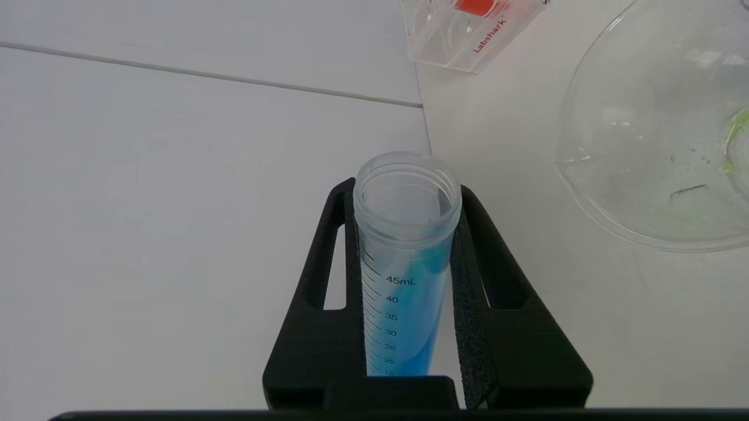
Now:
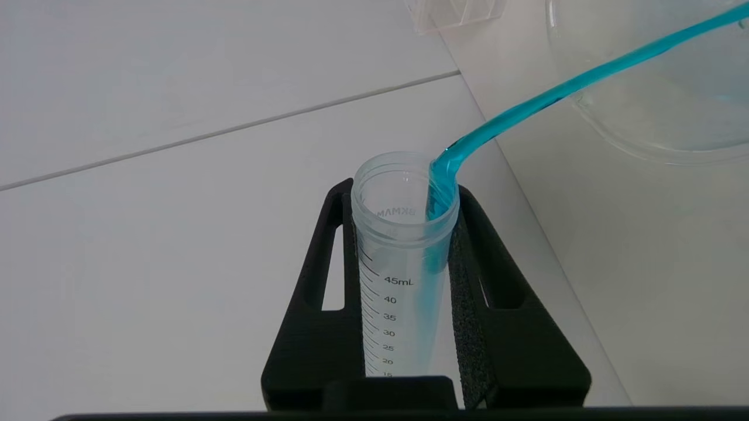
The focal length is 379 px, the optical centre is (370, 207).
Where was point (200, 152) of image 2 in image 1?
[141, 82]
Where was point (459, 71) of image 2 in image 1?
[421, 105]
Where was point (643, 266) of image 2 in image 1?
hidden
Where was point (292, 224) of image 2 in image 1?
[224, 192]
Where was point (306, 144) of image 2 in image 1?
[262, 117]
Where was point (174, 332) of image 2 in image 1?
[46, 270]
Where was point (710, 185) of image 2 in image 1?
[601, 269]
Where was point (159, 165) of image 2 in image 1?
[85, 78]
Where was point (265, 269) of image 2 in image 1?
[181, 229]
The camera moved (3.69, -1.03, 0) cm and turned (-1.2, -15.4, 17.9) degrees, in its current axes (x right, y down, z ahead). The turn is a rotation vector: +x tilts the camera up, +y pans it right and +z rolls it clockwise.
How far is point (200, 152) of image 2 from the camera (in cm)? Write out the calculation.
Same point in image 1: (141, 82)
Lens distortion: small
With the camera's turn undone = (141, 82) rotated by (1.2, 15.4, -17.9) degrees = (237, 142)
Shift in x = 237 - 200 = 37 px
Pixels from centre = 237 - 370 = -133 px
Depth = (focal length * move right - pixels from centre * move ahead) / shift = (379 * 3.69 - (-133) * 0) / 37 = (1398.51 - 0) / 37 = 1398.51 / 37 = 37.8 cm
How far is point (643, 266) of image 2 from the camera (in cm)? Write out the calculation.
Same point in image 1: hidden, so can't triangulate
Depth by eye ~ 26.3 cm
